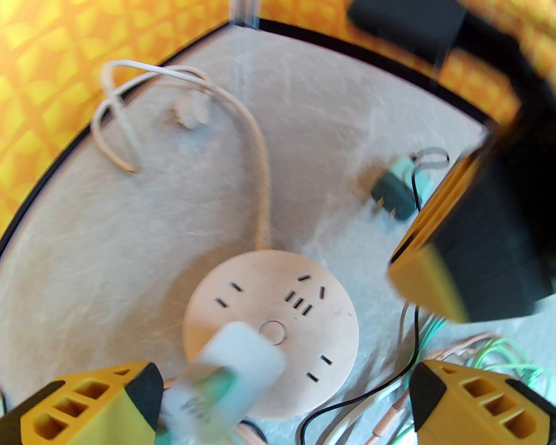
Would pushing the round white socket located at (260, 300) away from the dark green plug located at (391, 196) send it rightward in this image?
no
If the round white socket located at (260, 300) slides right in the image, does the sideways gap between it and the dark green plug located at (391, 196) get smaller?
yes
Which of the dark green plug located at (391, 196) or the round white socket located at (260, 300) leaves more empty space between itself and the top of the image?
the round white socket
